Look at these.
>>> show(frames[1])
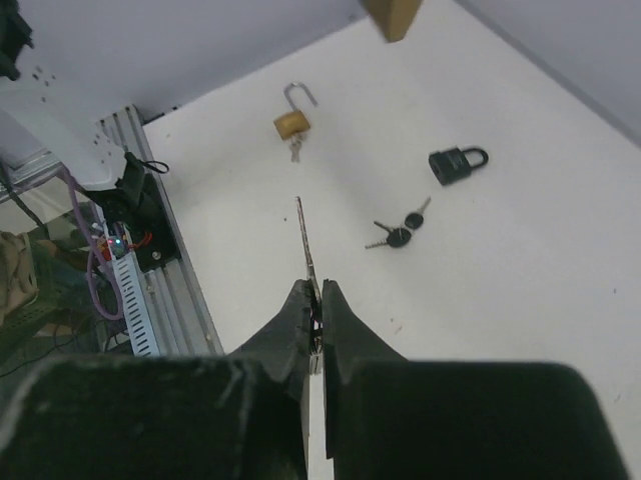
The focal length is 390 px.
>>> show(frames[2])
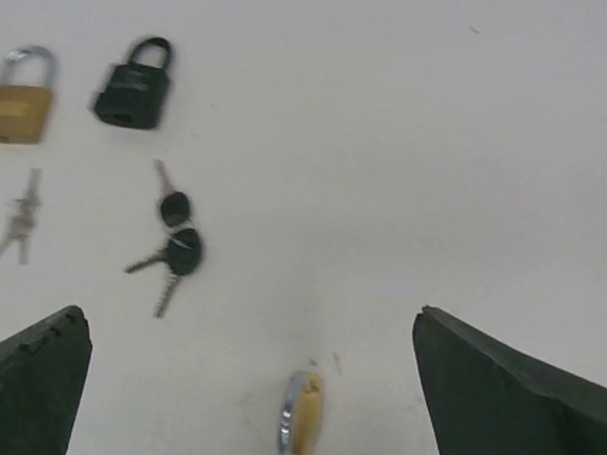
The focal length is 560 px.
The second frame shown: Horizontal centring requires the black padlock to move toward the right.
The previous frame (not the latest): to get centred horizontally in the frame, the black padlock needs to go left.
